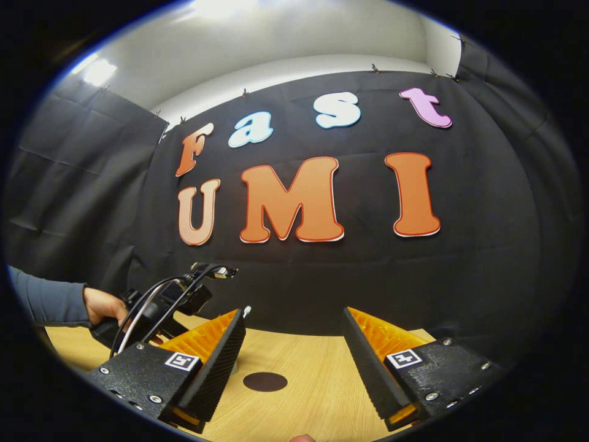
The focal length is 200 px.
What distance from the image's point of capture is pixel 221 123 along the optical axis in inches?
34.19

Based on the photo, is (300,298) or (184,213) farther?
(184,213)

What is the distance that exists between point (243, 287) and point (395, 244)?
542 millimetres

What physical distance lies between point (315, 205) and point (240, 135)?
523mm

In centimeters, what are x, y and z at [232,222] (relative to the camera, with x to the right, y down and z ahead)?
(-23.4, 0.6, 71.9)

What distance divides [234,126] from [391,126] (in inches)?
27.36

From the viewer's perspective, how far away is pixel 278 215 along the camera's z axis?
2.122 feet

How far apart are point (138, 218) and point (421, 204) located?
4.431ft

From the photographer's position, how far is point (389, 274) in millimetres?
514

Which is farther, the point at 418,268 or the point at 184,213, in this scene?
the point at 184,213

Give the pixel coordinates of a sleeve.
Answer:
(49,301)

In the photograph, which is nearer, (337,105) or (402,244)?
(402,244)

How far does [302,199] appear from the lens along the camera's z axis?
2.053ft

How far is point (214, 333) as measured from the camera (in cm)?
10.0

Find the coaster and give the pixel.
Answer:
(265,382)

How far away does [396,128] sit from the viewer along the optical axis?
545mm

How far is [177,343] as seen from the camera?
0.252 feet

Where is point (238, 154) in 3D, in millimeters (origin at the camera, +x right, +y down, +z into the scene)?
(-236, -322, 771)

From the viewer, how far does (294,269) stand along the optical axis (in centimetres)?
61.4
